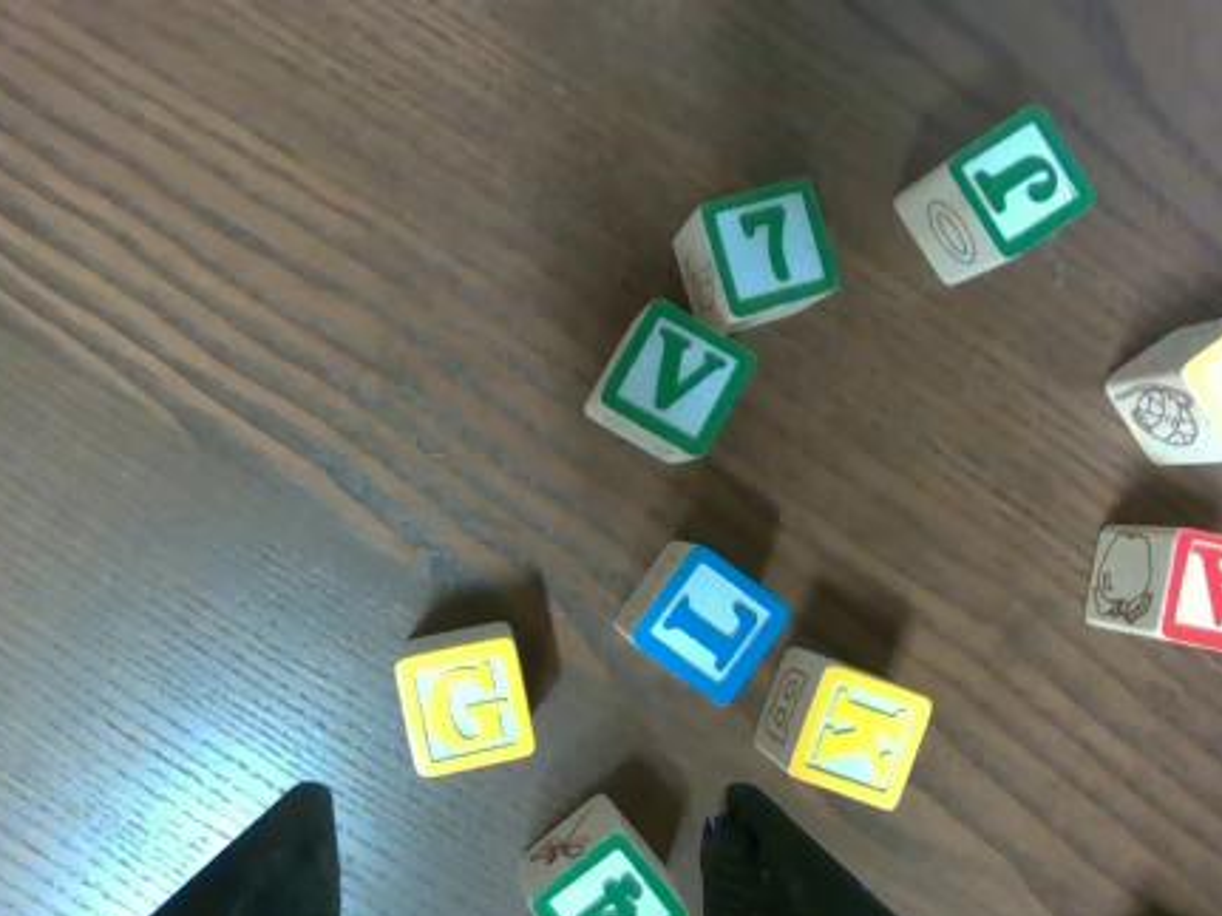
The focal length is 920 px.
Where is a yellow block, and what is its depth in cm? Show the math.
Position in the image: (869, 718)
Edge pixels: (841, 791), (881, 683)
Size in pixels = sqrt((881 - 841)^2 + (791 - 683)^2) = 115 px
Actual size ≈ 2.9 cm
Depth = focal length * actual size / size in pixels = 920 * 2.9 / 115 = 23.2 cm
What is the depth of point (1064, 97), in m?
0.26
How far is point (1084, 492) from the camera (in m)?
0.26
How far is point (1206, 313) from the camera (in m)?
0.27
